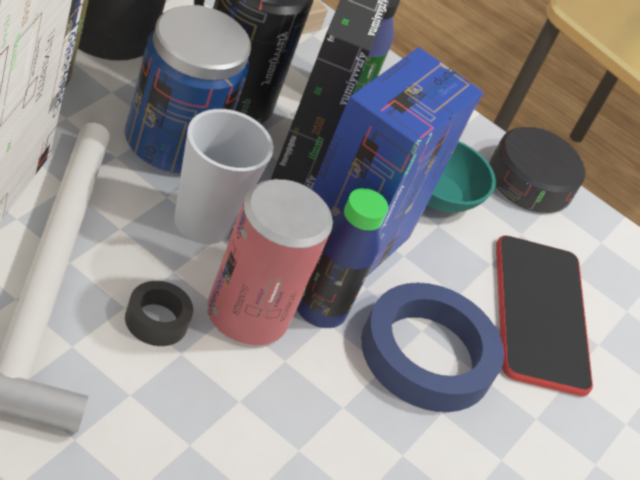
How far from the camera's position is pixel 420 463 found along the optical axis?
1.012 m

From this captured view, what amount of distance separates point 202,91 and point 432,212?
25.1cm

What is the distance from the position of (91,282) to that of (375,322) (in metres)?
0.221

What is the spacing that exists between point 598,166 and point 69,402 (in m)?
1.917

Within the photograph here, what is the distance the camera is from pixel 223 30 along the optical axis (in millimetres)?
1095

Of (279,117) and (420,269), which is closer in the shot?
(420,269)

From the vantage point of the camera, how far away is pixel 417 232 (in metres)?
1.182

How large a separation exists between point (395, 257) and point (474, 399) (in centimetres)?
15.6

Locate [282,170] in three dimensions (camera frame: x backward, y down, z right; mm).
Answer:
(-1155, -59, -32)

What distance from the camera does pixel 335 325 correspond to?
107.6 centimetres

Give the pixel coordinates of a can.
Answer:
(268, 261)

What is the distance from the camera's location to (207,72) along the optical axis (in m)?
1.063

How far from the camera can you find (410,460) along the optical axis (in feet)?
3.317

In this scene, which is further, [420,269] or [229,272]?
[420,269]

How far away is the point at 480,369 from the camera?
106.1cm

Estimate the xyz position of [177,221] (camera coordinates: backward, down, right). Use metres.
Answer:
(-1.097, -0.015, -0.115)

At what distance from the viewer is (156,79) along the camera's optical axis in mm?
1079

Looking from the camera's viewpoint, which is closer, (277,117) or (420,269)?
(420,269)
